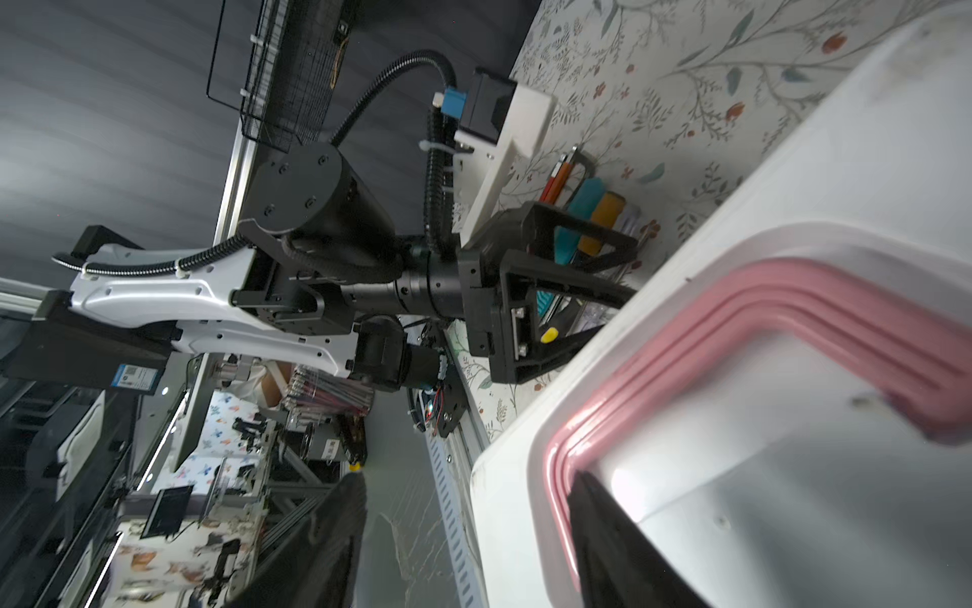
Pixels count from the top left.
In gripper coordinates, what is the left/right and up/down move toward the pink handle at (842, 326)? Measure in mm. right: 93 mm, up: 44 mm
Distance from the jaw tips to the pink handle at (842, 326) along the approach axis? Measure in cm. 0.9 cm
